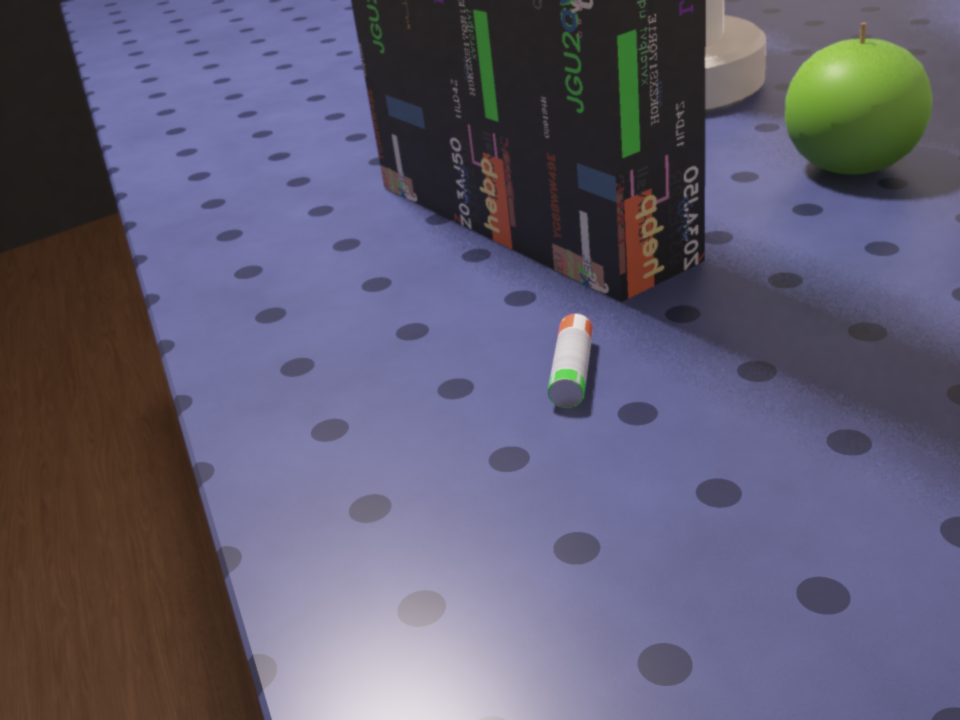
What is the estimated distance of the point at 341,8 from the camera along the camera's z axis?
3.411ft

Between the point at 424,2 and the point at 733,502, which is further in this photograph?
the point at 424,2

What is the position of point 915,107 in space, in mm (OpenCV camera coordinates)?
(221, -128, 513)

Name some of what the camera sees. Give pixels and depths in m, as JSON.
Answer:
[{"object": "battery", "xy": [570, 361], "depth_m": 0.402}]

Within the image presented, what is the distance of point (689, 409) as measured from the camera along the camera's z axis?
38.9 centimetres

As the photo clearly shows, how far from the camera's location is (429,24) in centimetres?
50.1

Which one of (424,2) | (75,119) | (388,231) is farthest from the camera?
(75,119)

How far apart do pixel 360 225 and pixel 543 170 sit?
14.0cm

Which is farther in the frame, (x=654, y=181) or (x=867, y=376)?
(x=654, y=181)

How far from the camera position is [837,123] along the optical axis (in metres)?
0.52

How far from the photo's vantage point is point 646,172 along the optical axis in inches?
17.37

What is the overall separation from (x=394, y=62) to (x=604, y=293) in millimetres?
181

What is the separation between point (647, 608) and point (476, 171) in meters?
0.28

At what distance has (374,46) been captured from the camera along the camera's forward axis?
554 mm

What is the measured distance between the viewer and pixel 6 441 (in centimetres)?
213.7

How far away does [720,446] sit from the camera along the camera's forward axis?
14.50 inches

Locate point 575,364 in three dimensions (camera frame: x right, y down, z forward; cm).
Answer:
(3.8, 0.2, 40.1)

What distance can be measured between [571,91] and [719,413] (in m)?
0.15
